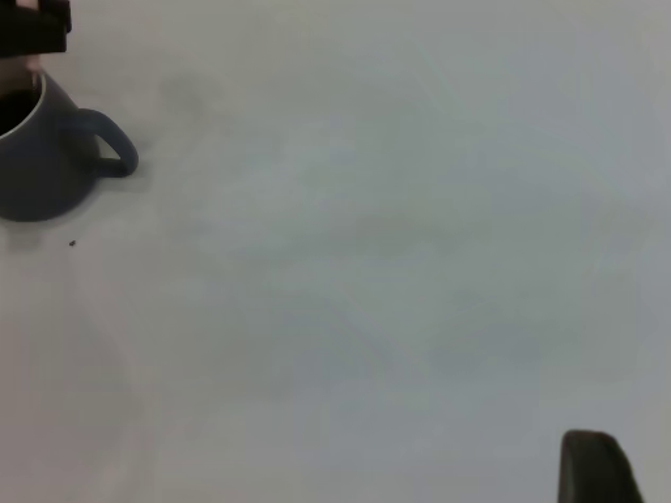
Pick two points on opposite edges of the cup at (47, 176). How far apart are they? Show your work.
Real size ≈ 9.3 cm
Endpoints: (16, 220), (95, 111)
Apparent size = √((95 − 16)² + (220 − 111)²) = 135 px
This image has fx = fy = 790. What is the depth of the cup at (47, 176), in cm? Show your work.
Distance = focal length × real size ÷ apparent size = 790 × 9.3 ÷ 135 = 54.4 cm
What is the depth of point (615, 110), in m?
0.602
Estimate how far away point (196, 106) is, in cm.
60.4
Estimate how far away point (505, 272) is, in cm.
53.3
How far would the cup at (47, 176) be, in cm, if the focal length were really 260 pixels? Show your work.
Distance = focal length × real size ÷ apparent size = 260 × 9.3 ÷ 135 = 17.9 cm
